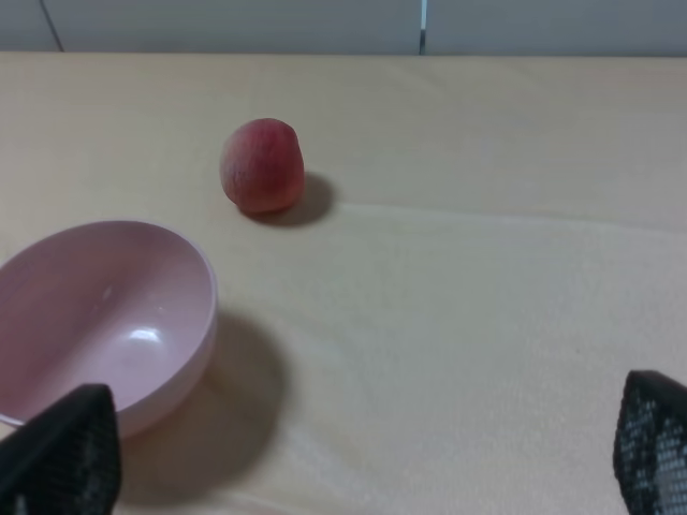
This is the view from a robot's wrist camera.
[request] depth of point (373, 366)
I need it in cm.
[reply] 43.5 cm
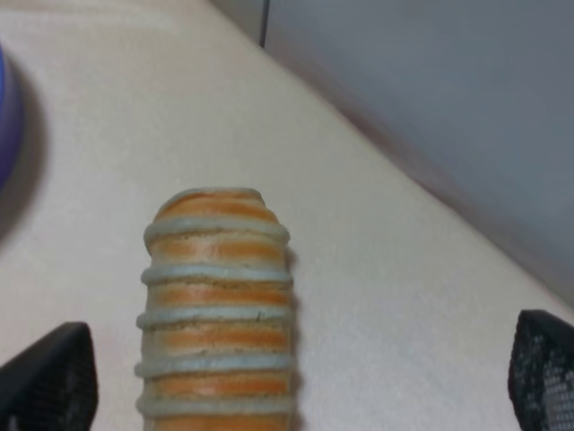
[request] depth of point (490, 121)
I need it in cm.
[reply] 25.0 cm
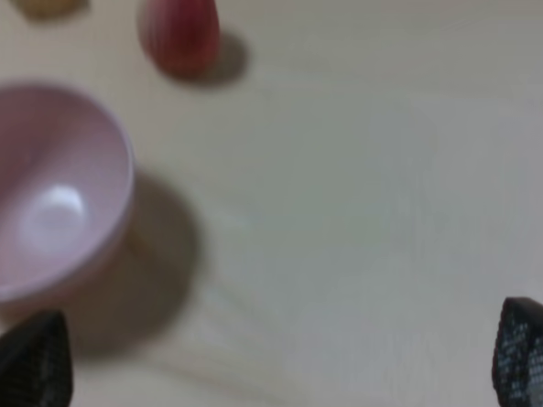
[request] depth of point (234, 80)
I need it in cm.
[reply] 46.2 cm
